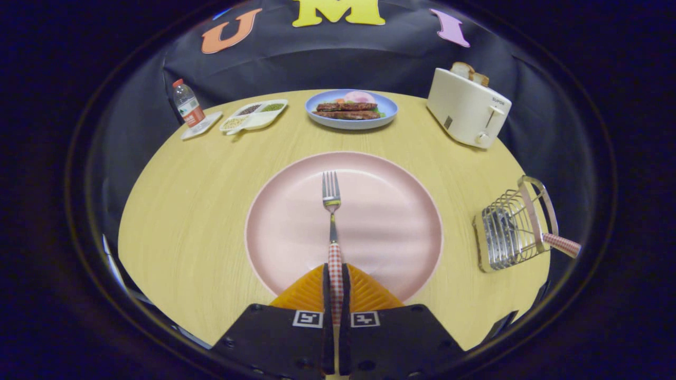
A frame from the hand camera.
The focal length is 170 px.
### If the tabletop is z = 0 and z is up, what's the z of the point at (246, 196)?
0.0 centimeters

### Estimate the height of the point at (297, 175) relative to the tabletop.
1.9 centimeters

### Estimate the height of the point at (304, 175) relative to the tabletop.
1.6 centimeters

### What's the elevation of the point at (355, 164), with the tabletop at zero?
1.7 centimeters

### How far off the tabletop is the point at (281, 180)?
2.5 centimeters

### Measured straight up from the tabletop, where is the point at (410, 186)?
2.1 centimeters

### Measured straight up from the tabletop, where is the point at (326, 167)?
1.6 centimeters

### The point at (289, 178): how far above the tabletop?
2.2 centimeters

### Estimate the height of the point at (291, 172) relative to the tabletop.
2.5 centimeters

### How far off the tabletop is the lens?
16.8 centimeters

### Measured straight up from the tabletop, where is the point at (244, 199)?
0.0 centimeters

